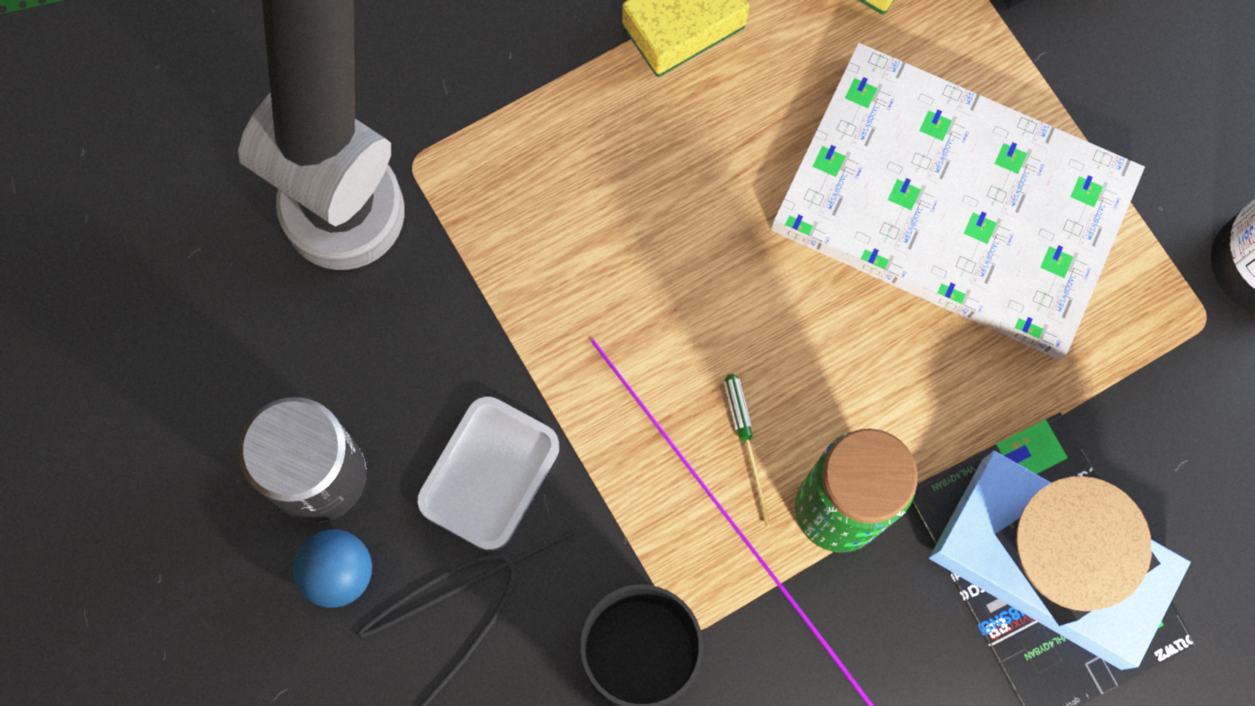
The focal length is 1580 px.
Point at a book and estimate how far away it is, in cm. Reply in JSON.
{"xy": [959, 201], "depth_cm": 124.4}
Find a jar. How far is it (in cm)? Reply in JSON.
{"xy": [856, 490], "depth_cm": 105.2}
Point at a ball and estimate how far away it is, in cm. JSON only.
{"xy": [332, 568], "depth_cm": 113.1}
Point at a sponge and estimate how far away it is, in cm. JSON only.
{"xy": [680, 28], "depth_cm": 125.8}
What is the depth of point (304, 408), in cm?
110.5
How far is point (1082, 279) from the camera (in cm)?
122.9
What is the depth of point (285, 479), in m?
1.093
